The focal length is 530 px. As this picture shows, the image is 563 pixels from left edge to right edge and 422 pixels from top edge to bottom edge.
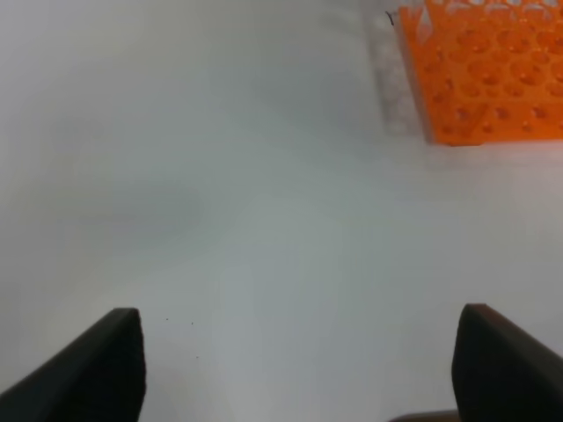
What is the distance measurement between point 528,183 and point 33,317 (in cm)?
37.0

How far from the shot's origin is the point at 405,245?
38.5 cm

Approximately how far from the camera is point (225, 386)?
0.32m

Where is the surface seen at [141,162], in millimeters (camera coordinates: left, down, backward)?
(107, -38, -395)

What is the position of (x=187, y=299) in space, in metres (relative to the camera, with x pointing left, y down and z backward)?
(0.063, 0.055, -0.343)

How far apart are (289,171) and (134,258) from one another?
132 mm

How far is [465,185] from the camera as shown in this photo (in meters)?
0.42

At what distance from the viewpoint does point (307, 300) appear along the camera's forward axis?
1.157ft

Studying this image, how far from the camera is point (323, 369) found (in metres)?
0.33

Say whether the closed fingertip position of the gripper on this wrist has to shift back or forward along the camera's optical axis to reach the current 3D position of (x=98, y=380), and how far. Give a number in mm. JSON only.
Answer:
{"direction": "back", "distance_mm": 26}

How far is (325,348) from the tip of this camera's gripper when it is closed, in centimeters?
22.1

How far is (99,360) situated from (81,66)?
39.3cm

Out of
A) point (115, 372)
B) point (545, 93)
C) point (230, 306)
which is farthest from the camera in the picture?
point (545, 93)

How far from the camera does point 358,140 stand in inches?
16.99

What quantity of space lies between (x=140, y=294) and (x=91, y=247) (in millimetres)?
47

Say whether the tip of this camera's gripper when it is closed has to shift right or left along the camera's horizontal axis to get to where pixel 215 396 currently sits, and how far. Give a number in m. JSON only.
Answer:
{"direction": "left", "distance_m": 0.045}

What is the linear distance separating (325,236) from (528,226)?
157mm

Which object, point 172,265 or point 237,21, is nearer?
point 172,265

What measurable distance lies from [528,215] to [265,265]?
0.21 m

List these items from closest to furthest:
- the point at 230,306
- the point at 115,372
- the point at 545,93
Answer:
the point at 115,372 < the point at 230,306 < the point at 545,93

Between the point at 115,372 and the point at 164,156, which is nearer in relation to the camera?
the point at 115,372

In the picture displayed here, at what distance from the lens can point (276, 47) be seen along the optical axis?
47.6 centimetres

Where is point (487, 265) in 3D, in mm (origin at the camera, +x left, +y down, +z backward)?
(-144, 37, -384)

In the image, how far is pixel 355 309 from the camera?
354 millimetres

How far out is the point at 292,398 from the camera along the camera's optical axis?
318 millimetres

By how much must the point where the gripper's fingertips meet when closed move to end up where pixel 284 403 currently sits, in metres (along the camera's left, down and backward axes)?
(0.005, 0.081, -0.193)

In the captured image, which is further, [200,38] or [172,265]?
[200,38]
